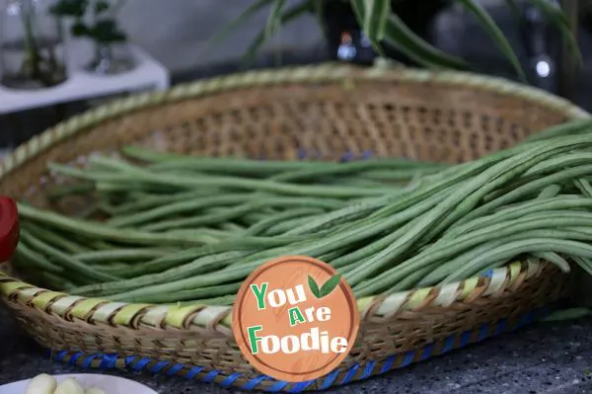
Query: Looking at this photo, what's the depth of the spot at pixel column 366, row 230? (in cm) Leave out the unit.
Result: 80.4
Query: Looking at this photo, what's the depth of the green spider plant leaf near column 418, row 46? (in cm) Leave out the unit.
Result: 108.1
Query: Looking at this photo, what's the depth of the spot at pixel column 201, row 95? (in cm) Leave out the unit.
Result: 111.1
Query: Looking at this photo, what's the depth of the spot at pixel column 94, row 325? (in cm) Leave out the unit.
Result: 76.3
